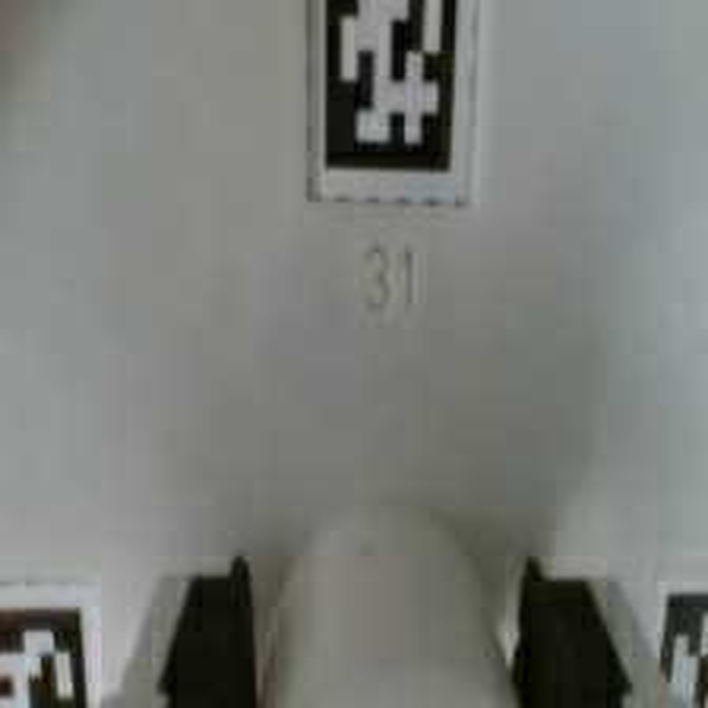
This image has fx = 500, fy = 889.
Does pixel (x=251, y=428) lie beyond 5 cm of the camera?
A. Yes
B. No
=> A
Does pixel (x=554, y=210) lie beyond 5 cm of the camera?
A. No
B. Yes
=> B
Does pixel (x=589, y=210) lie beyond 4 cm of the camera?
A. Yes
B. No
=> A
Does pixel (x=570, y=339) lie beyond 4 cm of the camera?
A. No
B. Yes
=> B
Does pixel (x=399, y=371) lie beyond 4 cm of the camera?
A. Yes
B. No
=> A
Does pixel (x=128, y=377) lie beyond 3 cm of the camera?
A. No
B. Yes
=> B
